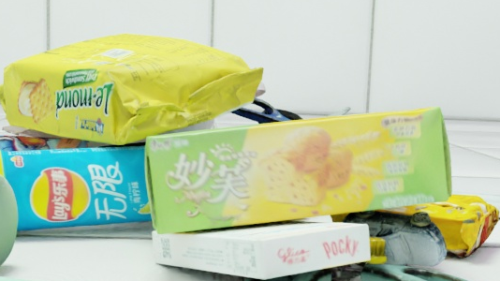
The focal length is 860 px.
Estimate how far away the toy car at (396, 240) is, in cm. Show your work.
Edge pixels: (344, 219), (446, 255)
True size ≈ 8.3 cm
Apparent size = √((446 - 344)² + (255 - 219)²) = 108 px
Distance from the camera = focal length · true size / apparent size = 860 · 8.3 / 108 = 66.1 cm
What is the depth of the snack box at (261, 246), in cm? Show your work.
Edge pixels: (154, 258), (370, 245)
True size ≈ 15.1 cm
Apparent size = √((370 - 154)² + (258 - 245)²) = 216 px
Distance from the camera = focal length · true size / apparent size = 860 · 15.1 / 216 = 60.1 cm
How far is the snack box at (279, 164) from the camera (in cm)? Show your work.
Edge pixels: (147, 187), (448, 154)
True size ≈ 23.2 cm
Apparent size = √((448 - 147)² + (187 - 154)²) = 303 px
Distance from the camera = focal length · true size / apparent size = 860 · 23.2 / 303 = 65.8 cm
